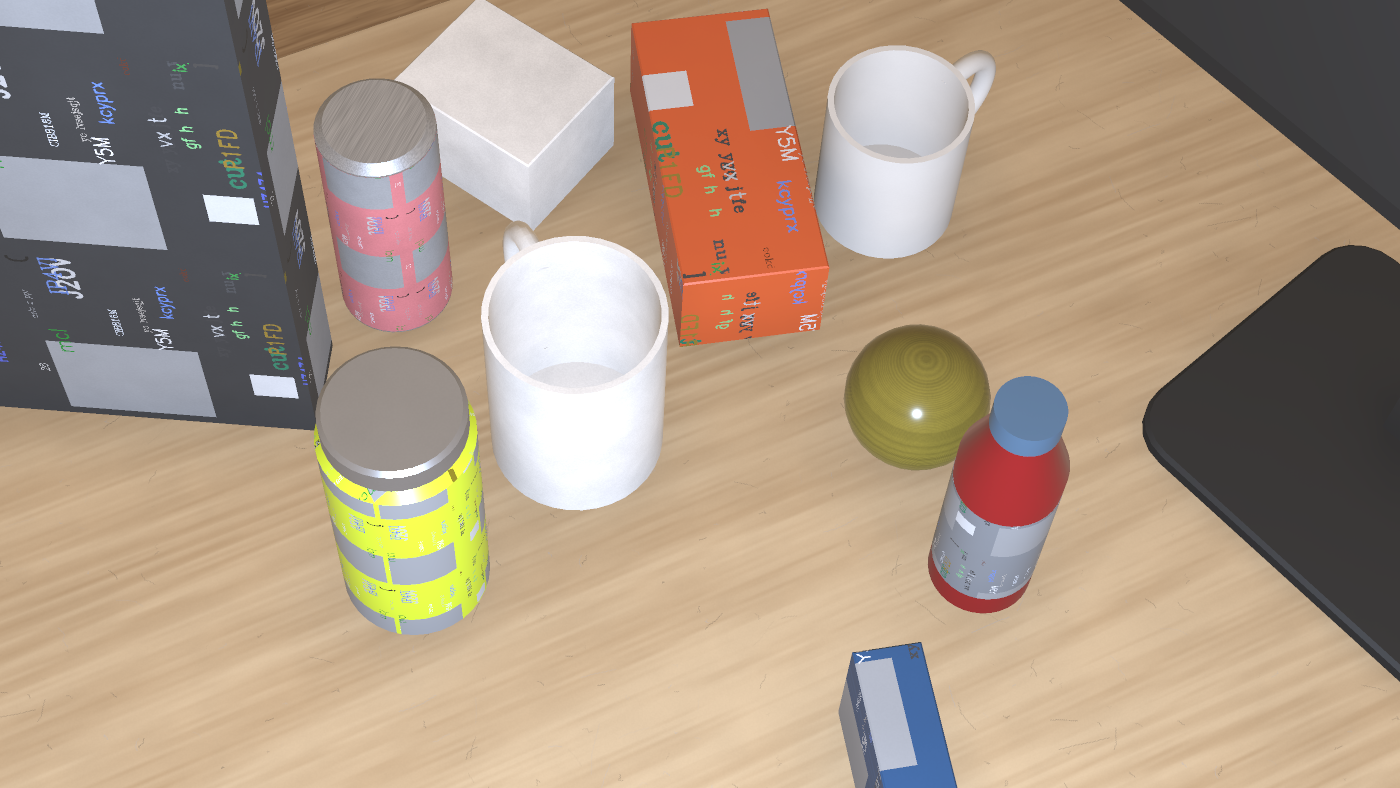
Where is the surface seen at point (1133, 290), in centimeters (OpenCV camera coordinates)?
(21.2, -5.1, 111.5)

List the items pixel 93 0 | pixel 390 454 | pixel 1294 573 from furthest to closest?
pixel 1294 573
pixel 390 454
pixel 93 0

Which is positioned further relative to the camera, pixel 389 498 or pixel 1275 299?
pixel 1275 299

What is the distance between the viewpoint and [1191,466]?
1.055 m

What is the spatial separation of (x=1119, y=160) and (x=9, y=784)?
609mm

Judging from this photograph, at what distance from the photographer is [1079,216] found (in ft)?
3.727

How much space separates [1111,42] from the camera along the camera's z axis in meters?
1.193

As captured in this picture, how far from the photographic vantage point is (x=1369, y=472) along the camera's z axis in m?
1.057

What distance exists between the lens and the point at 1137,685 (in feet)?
3.311

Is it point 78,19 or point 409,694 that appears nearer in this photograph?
point 78,19

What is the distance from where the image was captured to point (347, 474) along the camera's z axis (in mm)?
889

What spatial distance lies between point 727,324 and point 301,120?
0.814 feet

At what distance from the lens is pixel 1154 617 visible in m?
1.026

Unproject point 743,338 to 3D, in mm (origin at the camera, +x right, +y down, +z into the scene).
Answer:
(21, -27, 1091)

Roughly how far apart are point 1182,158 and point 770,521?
0.982 feet

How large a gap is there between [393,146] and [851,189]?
229mm

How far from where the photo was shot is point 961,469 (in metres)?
0.945
